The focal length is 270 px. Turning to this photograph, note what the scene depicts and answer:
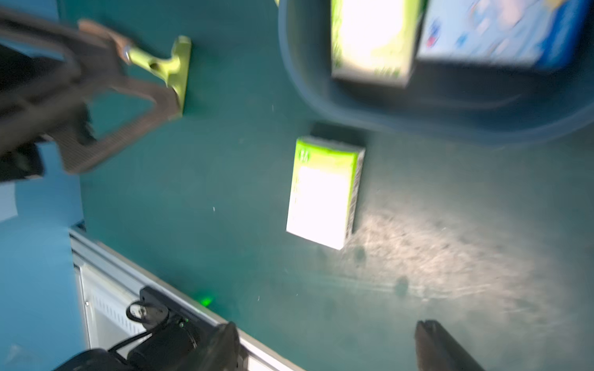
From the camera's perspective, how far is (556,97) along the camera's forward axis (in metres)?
0.131

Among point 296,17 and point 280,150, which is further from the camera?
point 280,150

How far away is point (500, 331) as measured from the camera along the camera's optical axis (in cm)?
17.6

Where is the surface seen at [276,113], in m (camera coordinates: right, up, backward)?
(-0.017, 0.060, -0.244)

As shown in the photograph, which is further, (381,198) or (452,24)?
(381,198)

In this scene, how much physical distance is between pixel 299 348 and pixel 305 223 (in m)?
0.146

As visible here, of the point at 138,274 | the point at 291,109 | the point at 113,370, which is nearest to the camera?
the point at 291,109

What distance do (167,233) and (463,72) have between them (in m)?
0.355

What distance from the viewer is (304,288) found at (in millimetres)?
258

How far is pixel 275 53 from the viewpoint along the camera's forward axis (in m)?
0.236

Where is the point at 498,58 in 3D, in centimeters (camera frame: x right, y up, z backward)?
(11.1, 6.5, -13.9)

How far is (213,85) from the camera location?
276mm

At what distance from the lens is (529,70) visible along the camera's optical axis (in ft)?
0.493

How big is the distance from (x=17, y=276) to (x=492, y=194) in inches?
26.08

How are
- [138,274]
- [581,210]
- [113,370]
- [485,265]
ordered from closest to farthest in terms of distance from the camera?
[581,210]
[485,265]
[113,370]
[138,274]

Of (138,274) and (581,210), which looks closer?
(581,210)

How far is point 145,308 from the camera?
15.24 inches

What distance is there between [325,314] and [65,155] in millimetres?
226

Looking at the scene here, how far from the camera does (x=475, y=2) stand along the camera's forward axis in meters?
0.140

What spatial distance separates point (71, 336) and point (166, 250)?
0.389 m

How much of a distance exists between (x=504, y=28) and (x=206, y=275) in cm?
34.5

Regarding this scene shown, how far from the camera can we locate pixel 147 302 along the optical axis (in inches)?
14.86

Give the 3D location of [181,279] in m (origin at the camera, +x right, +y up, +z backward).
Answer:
(-0.150, -0.116, -0.358)
